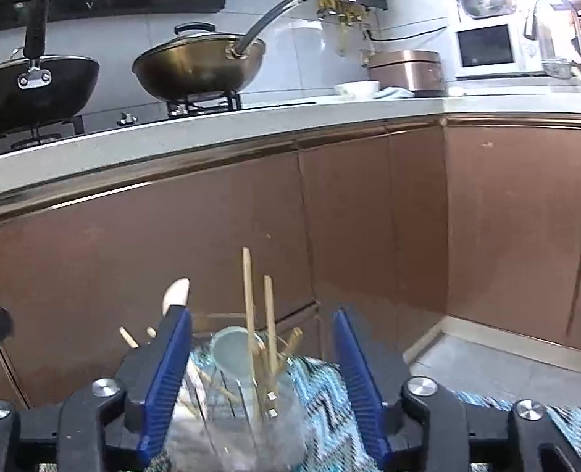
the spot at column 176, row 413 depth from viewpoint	0.295 m
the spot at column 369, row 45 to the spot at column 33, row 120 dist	1.500 m
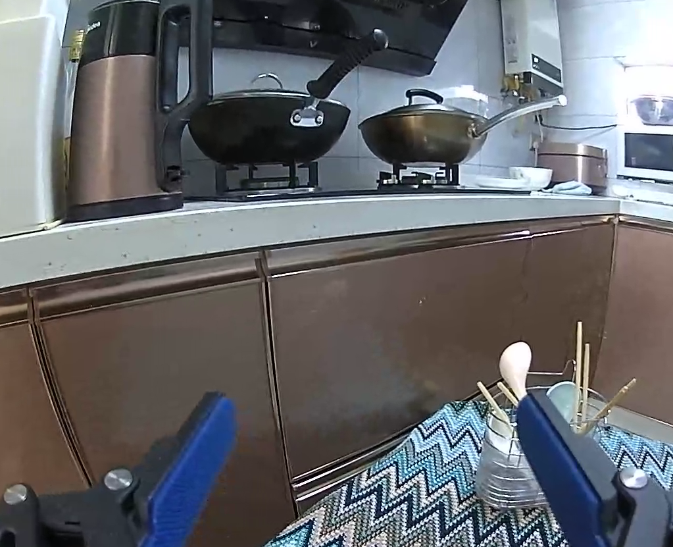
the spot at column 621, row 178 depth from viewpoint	1.438 m
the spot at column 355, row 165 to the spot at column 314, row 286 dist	0.763 m
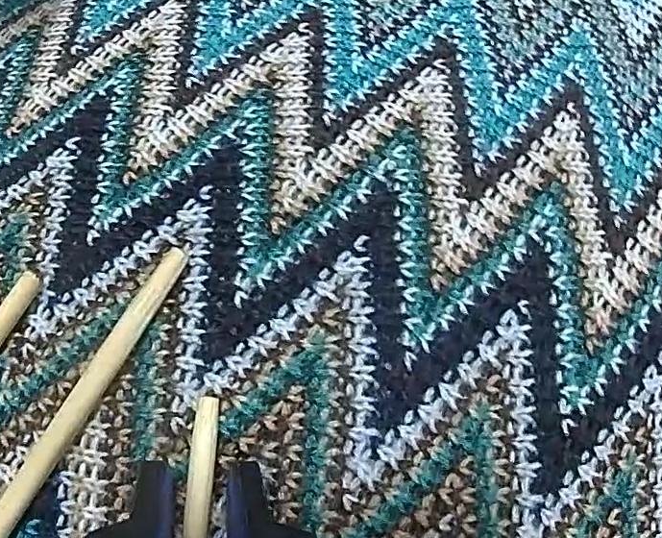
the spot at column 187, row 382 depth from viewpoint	0.123 m
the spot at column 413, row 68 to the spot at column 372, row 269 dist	0.060 m
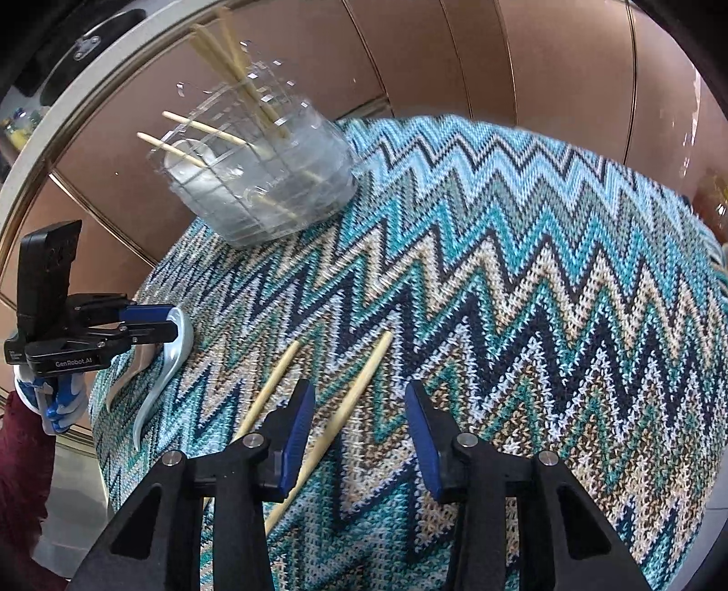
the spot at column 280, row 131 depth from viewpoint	0.148 m
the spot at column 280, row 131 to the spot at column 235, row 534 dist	0.200 m
